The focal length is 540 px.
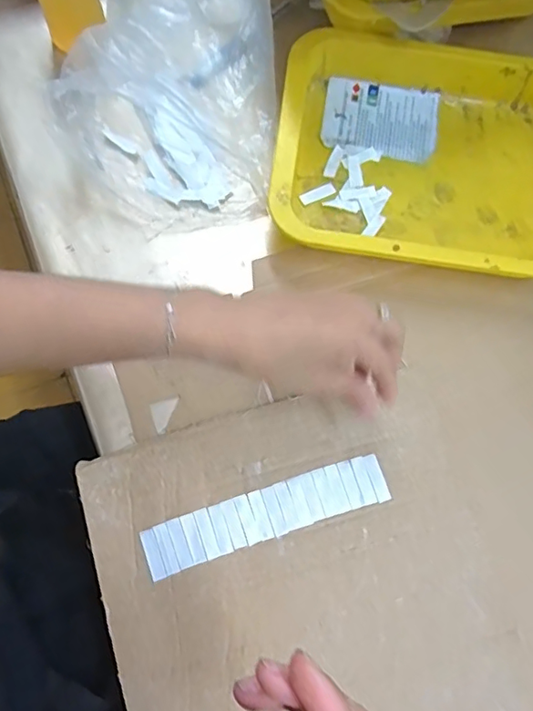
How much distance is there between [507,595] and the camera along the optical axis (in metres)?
0.388

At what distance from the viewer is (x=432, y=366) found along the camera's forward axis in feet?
1.434

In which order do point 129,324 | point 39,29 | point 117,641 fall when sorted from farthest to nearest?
point 39,29, point 117,641, point 129,324

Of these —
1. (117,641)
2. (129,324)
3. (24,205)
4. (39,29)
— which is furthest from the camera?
(39,29)

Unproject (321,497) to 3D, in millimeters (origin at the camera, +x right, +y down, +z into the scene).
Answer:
(40, 108, 399)

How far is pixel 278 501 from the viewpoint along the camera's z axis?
39.6cm

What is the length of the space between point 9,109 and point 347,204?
308mm

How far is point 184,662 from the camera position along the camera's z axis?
1.174 feet

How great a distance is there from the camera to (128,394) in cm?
41.3

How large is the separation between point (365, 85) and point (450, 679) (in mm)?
489

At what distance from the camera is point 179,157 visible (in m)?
0.467

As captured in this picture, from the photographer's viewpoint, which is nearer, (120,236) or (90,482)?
(90,482)

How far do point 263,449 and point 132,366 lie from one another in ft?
0.396

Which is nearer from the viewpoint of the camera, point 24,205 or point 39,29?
point 24,205

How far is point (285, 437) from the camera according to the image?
41.1cm

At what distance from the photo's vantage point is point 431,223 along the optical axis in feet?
1.544

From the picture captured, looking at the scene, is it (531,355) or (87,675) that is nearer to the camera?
(87,675)

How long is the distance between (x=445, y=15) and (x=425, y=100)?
0.063m

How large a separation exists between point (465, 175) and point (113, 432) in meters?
0.371

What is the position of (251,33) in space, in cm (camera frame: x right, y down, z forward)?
(-1.3, -24.8, 43.5)

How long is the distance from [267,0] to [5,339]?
1.062ft

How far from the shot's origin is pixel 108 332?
1.054ft

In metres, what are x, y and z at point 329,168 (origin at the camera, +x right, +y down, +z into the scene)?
(0.053, -0.158, 0.475)
